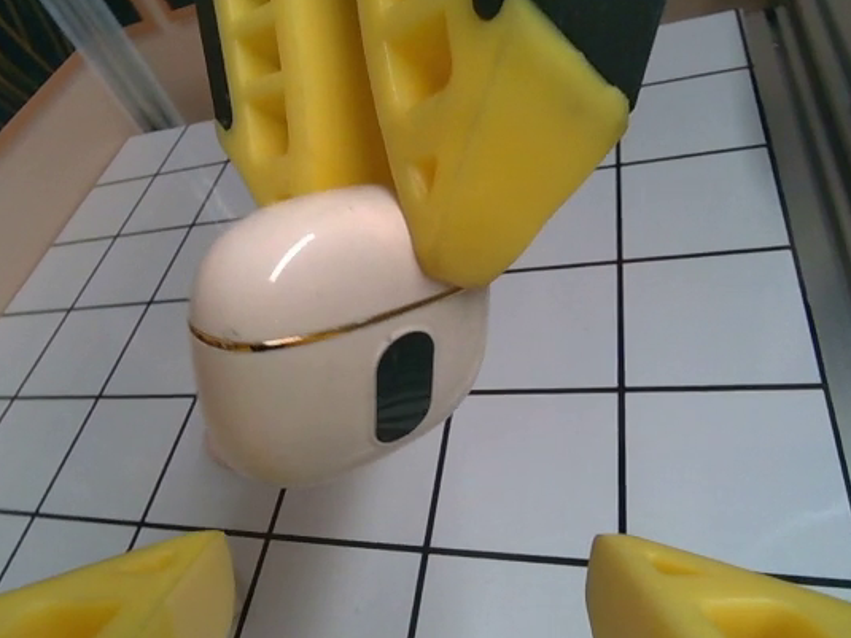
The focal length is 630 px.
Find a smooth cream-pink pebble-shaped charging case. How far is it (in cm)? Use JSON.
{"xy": [333, 355], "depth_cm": 8.7}
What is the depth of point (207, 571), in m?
0.082
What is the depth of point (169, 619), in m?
0.070
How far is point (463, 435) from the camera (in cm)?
37.4
